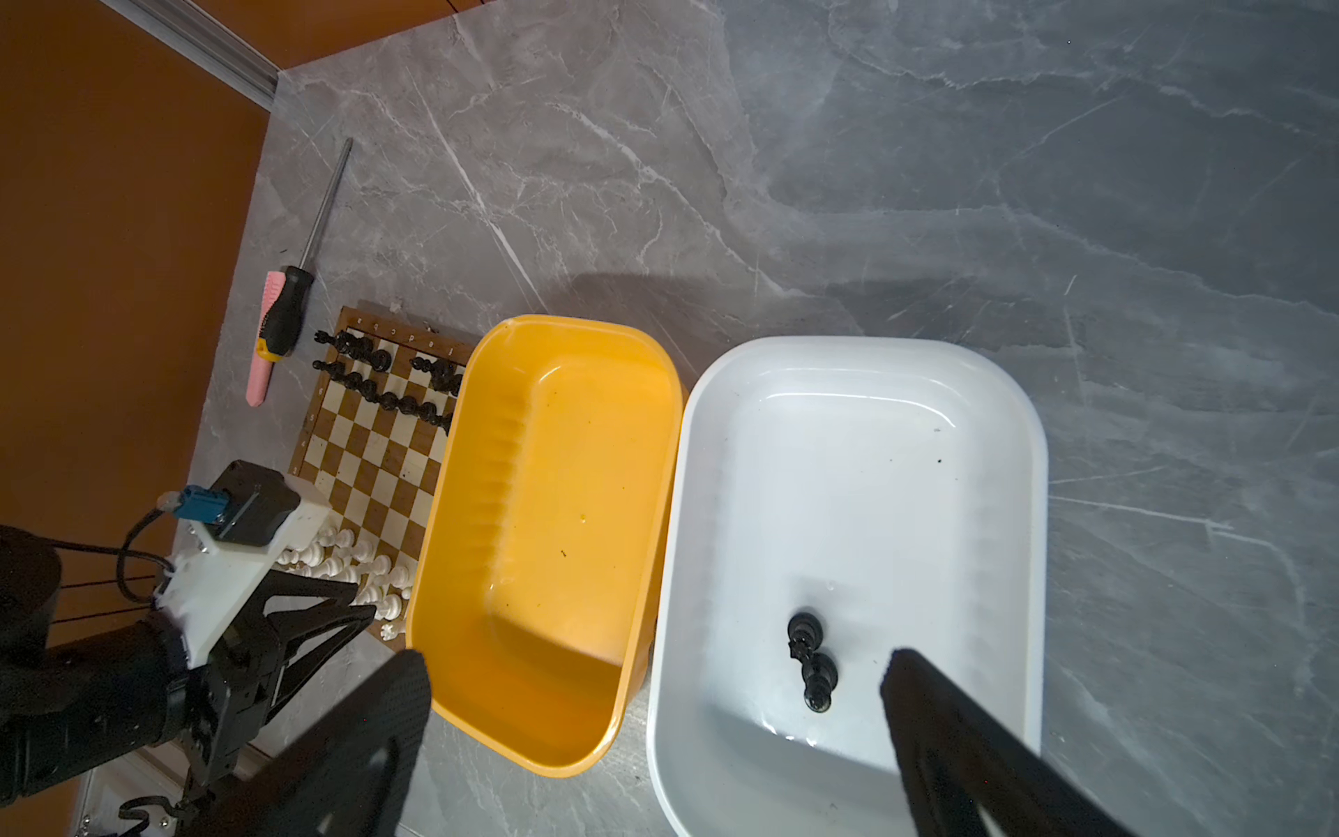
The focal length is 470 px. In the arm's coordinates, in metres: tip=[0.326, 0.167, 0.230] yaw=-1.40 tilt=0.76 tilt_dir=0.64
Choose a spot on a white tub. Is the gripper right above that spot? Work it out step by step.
White tub: at (1032, 465)
Going straight down, the gripper lands at: (785, 557)
Gap right in the image ≈ 0.111 m
Gap up in the image ≈ 0.045 m
Image right, in the arm's axes = (cos(yaw), sin(yaw)) = (cos(-1.40), sin(-1.40)) = (0.170, -0.985)
Image up, in the arm's axes = (-sin(yaw), cos(yaw)) = (0.985, 0.170)
Move = gap right × image right + gap up × image up = 0.111 × (0.170, -0.985) + 0.045 × (0.985, 0.170) = (0.063, -0.102) m
Goal = tip + move = (0.326, 0.167) + (0.063, -0.102) = (0.389, 0.065) m
Length of the move = √(0.063² + (-0.102)²) = 0.120 m
Lined up (within 0.02 m)? 0.120 ≥ 0.02, so no
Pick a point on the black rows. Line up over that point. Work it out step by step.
Black rows: at (383, 390)
Going straight down, the gripper lands at: (785, 557)
Gap right in the image ≈ -0.346 m
Gap up in the image ≈ 0.126 m
Image right, in the arm's axes = (cos(yaw), sin(yaw)) = (cos(-1.40), sin(-1.40)) = (0.170, -0.985)
Image up, in the arm's axes = (-sin(yaw), cos(yaw)) = (0.985, 0.170)
Move = gap right × image right + gap up × image up = -0.346 × (0.170, -0.985) + 0.126 × (0.985, 0.170) = (0.065, 0.362) m
Goal = tip + move = (0.326, 0.167) + (0.065, 0.362) = (0.391, 0.529) m
Length of the move = √(0.065² + 0.362²) = 0.368 m
Lined up to begin with (within 0.02 m)? 0.368 ≥ 0.02, so no
